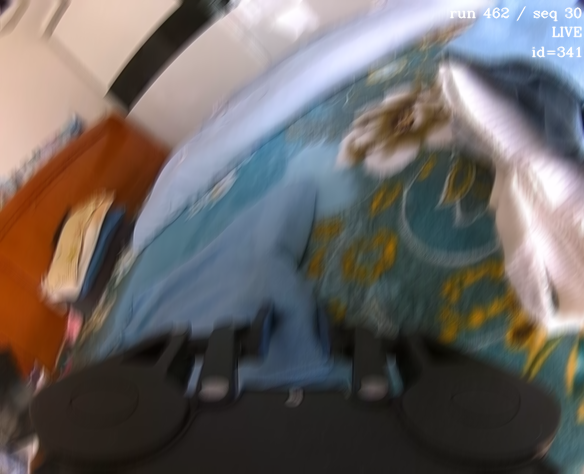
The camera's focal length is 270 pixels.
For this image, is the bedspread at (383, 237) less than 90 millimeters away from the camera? No
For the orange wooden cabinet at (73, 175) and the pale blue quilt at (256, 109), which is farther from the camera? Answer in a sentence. I'd go with the orange wooden cabinet.
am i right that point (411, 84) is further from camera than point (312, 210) Yes
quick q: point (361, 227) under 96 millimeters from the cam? No
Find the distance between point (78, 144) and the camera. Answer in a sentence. It's roughly 1096 millimeters from the lens.
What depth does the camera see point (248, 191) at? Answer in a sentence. That's 379 millimeters.
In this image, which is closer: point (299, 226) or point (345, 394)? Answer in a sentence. Point (345, 394) sits closer.
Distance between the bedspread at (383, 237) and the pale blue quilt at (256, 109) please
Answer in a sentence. My estimate is 416 millimeters.
